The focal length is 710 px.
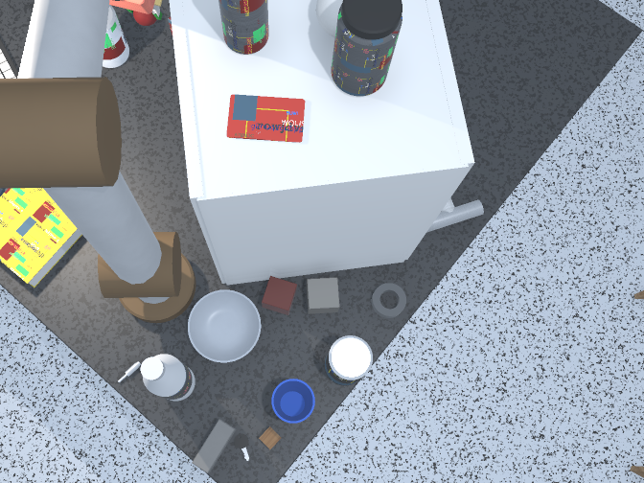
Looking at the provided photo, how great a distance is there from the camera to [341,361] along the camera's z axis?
1.052m

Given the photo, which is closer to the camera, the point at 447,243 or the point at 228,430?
the point at 228,430

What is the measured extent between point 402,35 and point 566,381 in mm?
1485

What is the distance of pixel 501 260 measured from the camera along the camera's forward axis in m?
2.131

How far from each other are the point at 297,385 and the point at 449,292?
3.535 feet

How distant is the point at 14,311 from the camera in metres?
2.009

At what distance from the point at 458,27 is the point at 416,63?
57.7 centimetres

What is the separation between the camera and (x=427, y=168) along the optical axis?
800 millimetres

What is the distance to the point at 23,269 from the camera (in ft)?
3.773

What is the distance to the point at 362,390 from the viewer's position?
78.94 inches

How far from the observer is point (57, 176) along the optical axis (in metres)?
0.611

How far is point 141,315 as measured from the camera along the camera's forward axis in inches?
44.89

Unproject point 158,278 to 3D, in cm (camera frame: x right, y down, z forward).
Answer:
(-23.4, 5.3, 100.4)

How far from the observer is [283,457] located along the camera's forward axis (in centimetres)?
112.7

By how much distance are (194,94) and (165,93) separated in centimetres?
50.9

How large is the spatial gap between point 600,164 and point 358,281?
132.8 centimetres

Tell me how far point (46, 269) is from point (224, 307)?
0.309 meters

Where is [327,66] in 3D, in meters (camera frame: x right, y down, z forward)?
(0.006, -0.204, 0.828)

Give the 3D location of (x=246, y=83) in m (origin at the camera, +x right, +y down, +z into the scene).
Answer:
(-0.087, -0.182, 0.816)

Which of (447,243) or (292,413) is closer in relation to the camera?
(292,413)
